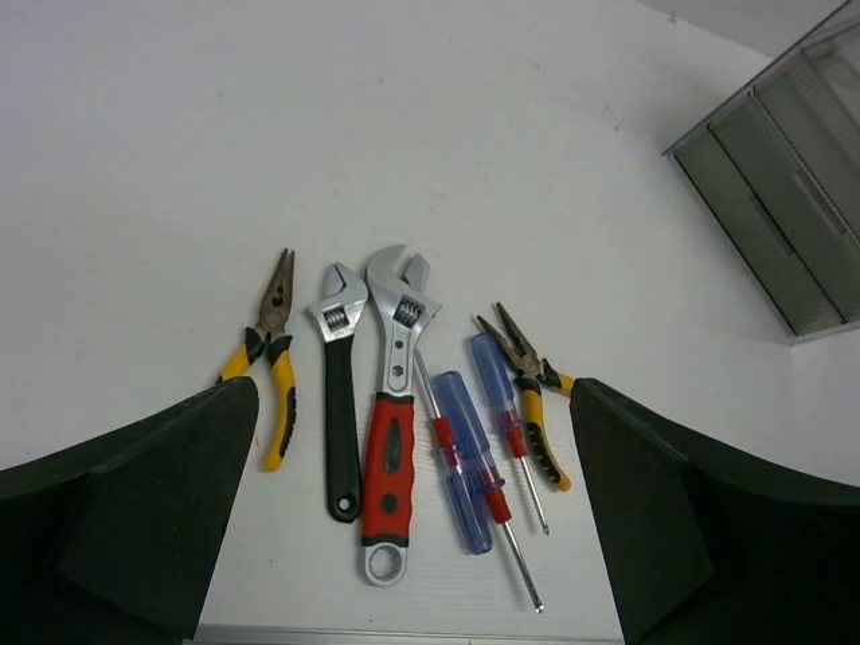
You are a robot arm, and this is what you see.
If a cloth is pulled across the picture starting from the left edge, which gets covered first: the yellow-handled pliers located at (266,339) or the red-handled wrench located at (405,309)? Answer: the yellow-handled pliers
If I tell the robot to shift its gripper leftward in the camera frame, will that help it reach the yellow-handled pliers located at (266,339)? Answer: yes
